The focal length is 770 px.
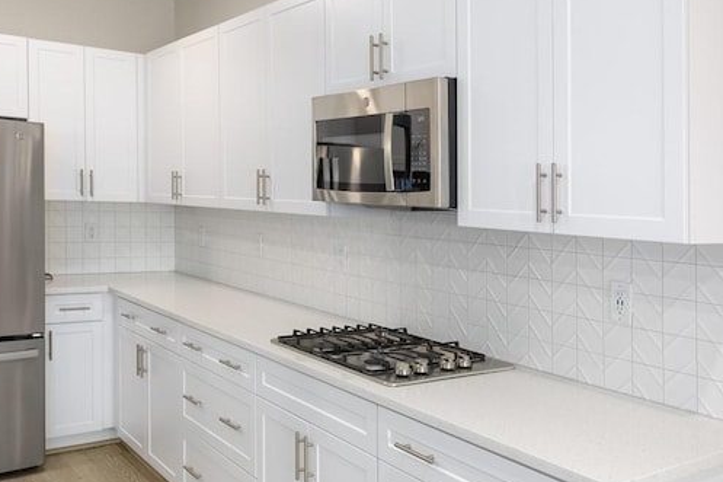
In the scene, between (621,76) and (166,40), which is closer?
(621,76)

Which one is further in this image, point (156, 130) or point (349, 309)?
point (156, 130)

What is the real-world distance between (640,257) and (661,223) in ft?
1.33

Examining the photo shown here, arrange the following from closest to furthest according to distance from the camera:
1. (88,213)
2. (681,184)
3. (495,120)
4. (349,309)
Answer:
1. (681,184)
2. (495,120)
3. (349,309)
4. (88,213)

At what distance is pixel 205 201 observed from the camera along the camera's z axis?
412 centimetres

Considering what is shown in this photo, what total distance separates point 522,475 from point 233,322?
1886mm

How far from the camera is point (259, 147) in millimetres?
3528

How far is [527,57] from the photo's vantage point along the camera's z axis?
208 cm

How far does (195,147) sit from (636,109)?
2.86 meters

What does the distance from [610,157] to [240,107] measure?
223 cm

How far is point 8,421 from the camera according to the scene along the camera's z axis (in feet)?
13.0

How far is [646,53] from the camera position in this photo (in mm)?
1769

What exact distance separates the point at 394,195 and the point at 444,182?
0.22 metres

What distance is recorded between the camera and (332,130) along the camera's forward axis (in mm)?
2858

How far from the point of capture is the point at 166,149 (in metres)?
4.55

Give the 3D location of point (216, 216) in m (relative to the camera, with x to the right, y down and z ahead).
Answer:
(-0.90, -0.15, 4.77)

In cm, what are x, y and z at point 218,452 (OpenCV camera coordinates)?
(-60, 88, 323)

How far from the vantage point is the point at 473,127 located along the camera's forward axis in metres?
2.28

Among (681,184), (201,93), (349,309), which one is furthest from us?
(201,93)

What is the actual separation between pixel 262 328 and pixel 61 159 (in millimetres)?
2074

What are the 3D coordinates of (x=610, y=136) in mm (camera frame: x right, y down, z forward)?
(607, -256, 1862)

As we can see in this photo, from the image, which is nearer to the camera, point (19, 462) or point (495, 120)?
point (495, 120)

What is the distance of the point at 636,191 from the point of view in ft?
5.93
